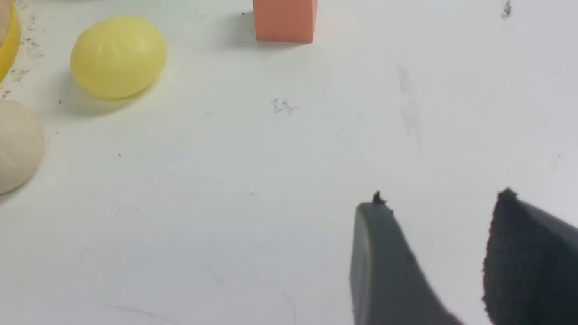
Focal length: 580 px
**If this photo were flipped top-to-bottom, on which side of centre would the yellow bun be: left or right?**
left

**If you stood in front of the camera, facing it, which way, right or left, would you turn your head to look straight at the yellow bun?**
right

